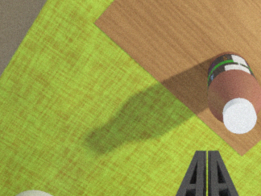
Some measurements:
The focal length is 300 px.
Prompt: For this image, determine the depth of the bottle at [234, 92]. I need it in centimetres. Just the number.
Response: 27.1

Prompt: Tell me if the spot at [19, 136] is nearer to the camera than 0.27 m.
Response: no

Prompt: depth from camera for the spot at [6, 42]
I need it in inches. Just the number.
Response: 43.9

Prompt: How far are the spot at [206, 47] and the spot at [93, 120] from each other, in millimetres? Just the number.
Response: 199

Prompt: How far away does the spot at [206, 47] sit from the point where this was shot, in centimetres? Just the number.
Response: 39.0

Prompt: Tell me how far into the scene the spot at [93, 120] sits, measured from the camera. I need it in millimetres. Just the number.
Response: 472

